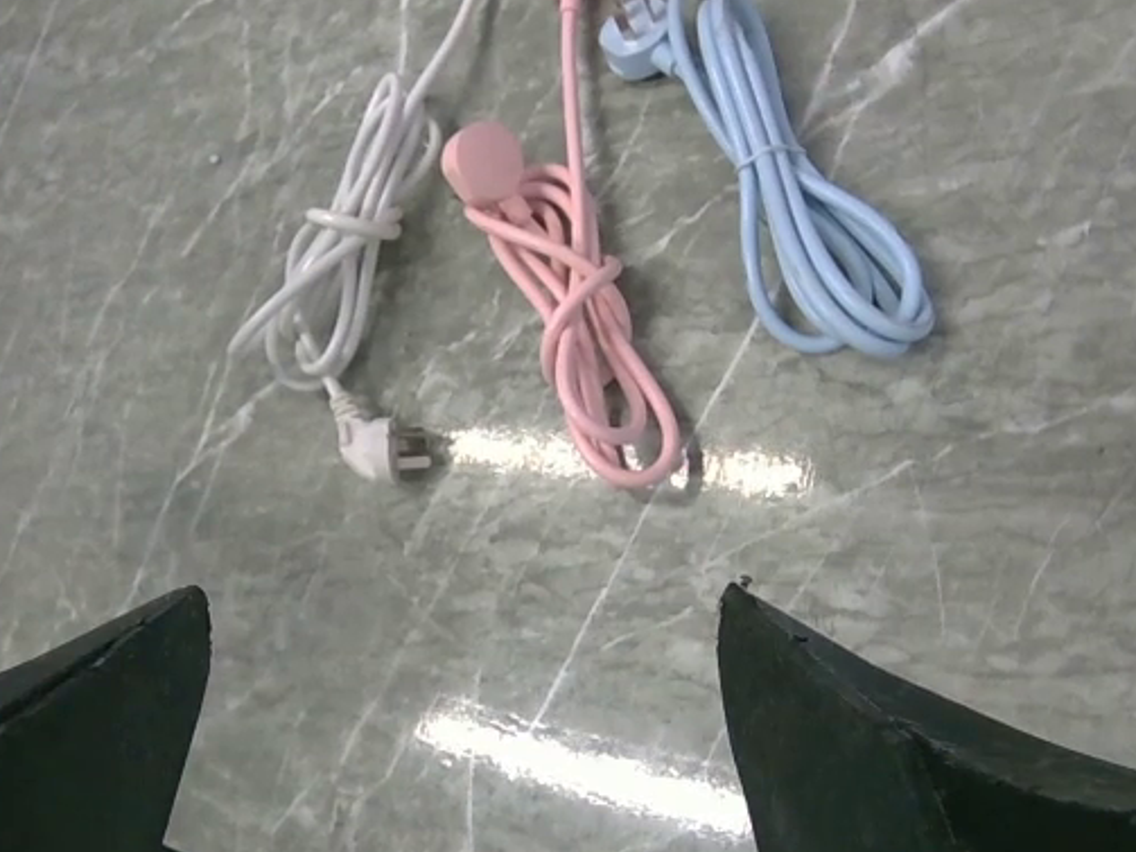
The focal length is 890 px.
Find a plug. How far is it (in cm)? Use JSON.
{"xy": [635, 32], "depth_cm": 40.1}
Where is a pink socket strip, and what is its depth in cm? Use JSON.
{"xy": [534, 213], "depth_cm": 43.3}
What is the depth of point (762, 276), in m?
0.364
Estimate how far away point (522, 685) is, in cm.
41.9
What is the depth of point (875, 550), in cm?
34.9
